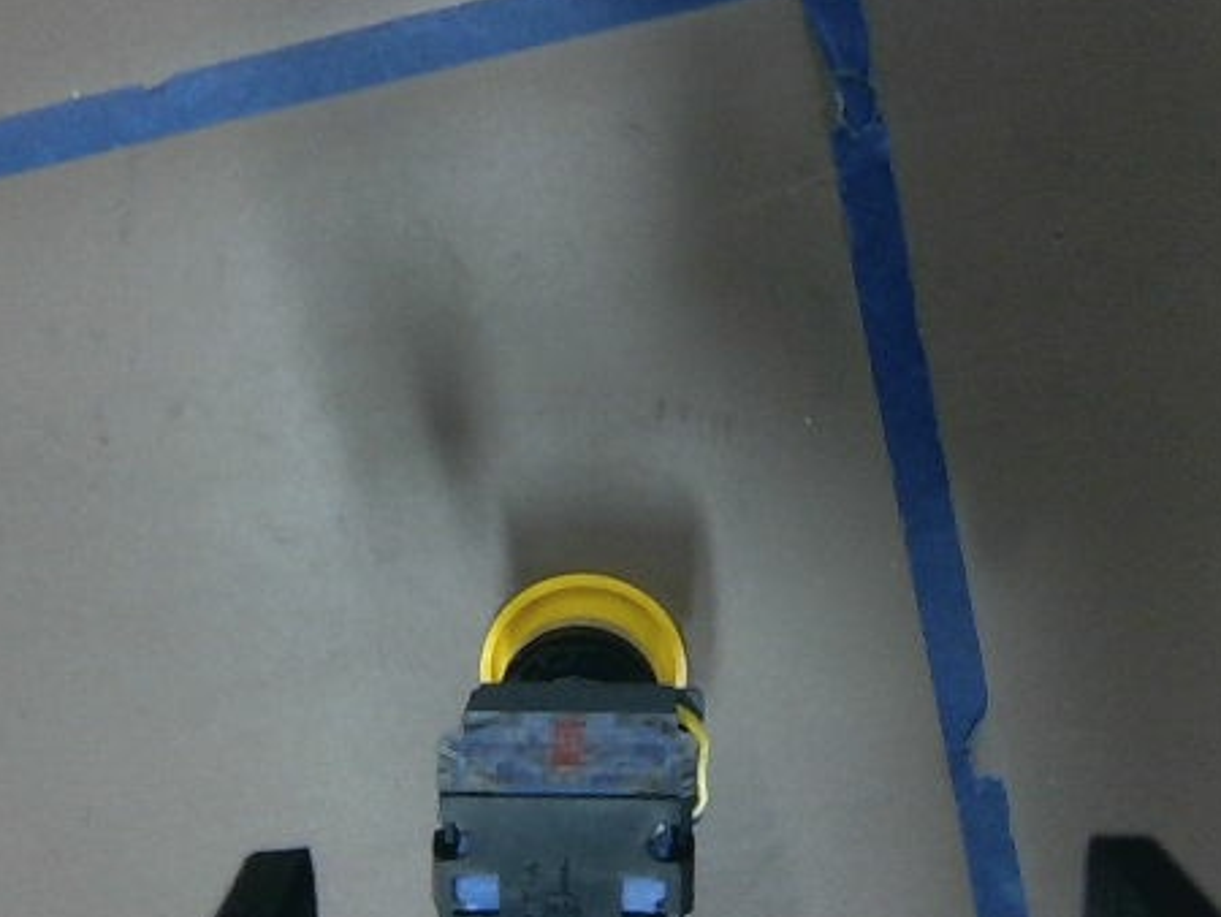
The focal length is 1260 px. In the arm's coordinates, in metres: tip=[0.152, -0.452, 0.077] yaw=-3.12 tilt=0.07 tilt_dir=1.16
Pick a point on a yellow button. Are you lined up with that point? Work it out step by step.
Yellow button: pixel (565, 782)
Spot straight below the gripper: (688, 828)
Offset right in the image ≈ -0.017 m
Offset up in the image ≈ 0.005 m
Image right, in the arm's axes = (cos(yaw), sin(yaw)) = (cos(-3.12), sin(-3.12)) = (-1.000, -0.022)
Image up, in the arm's axes = (-sin(yaw), cos(yaw)) = (0.022, -1.000)
Move = offset right × image right + offset up × image up = -0.017 × (-1.000, -0.022) + 0.005 × (0.022, -1.000) = (0.017, -0.005) m
Target = tip + move = (0.152, -0.452) + (0.017, -0.005) = (0.169, -0.457) m
Length of the move = √(0.017² + (-0.005)²) = 0.018 m
Lined up (within 0.02 m)? 0.018 < 0.02, so yes
